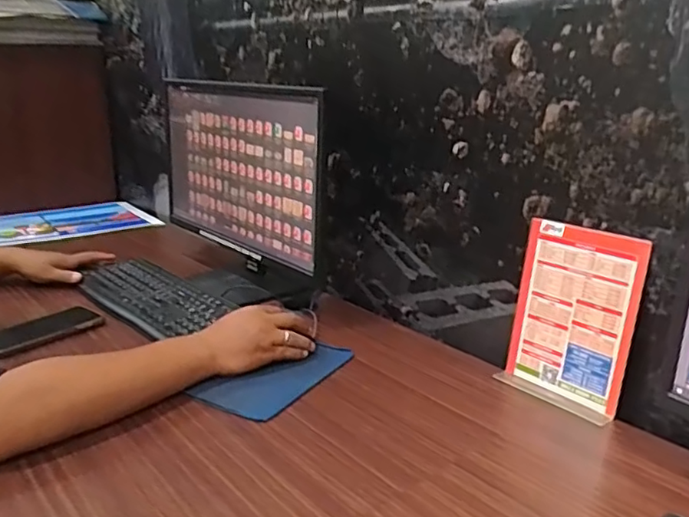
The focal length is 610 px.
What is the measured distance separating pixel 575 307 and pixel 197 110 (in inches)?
30.53

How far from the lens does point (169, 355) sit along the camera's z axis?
2.342 feet

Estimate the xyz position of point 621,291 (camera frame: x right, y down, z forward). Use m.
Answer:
(0.316, 0.038, 0.694)

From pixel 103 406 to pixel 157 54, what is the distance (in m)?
1.122

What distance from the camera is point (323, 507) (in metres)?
0.554

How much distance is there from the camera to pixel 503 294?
0.846 meters

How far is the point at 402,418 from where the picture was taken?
70.1cm

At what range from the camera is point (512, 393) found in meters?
0.783

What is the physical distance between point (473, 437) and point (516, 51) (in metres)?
0.468

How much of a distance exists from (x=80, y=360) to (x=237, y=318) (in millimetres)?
197

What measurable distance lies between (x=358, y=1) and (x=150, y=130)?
2.853 feet

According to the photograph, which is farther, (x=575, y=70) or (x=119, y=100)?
(x=119, y=100)

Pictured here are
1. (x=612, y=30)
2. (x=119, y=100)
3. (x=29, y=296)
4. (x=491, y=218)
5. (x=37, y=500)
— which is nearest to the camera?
(x=37, y=500)

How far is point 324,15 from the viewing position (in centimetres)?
103.4

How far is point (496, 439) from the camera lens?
0.679 metres

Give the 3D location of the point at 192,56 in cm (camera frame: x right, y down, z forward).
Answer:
(-35.1, -46.8, 141.0)

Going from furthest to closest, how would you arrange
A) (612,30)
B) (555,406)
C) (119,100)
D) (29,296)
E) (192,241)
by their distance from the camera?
(119,100) > (192,241) > (29,296) > (555,406) > (612,30)

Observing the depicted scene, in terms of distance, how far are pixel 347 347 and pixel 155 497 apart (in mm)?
378

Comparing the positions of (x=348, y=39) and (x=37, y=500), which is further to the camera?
(x=348, y=39)

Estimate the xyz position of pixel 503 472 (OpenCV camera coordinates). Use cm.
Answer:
(16.2, 21.9, 62.1)

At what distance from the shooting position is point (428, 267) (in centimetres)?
94.3

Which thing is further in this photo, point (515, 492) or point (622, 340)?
point (622, 340)

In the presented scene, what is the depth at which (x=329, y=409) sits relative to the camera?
0.720 meters
